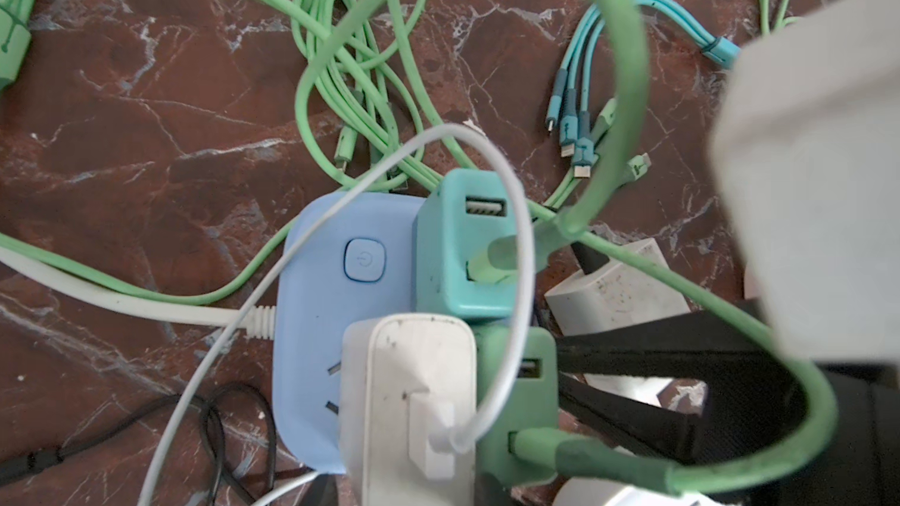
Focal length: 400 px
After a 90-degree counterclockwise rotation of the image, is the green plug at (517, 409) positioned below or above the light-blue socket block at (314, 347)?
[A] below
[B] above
[B]
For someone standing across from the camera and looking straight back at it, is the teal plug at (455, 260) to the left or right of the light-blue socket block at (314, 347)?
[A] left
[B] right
[A]
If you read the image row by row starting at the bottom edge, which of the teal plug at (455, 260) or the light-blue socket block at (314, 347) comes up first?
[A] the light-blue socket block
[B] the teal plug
[A]
